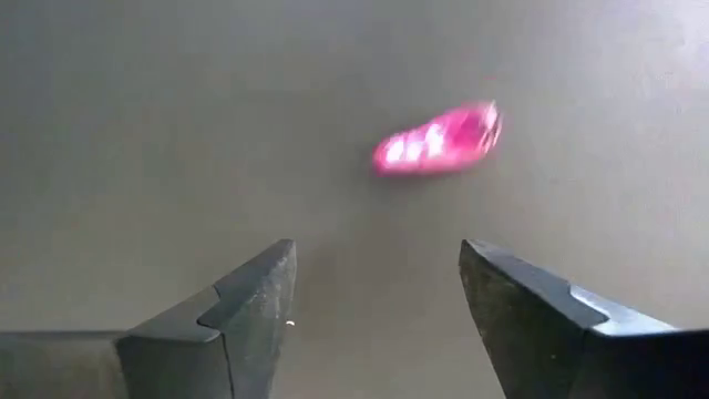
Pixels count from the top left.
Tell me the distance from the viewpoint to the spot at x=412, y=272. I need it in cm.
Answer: 15.5 cm
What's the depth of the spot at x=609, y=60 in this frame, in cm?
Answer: 16.9 cm
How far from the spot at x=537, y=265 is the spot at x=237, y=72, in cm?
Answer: 16.0 cm
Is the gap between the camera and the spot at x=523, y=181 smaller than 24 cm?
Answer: yep
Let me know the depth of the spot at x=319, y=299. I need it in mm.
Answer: 153 mm
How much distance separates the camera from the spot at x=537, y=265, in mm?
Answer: 156 mm
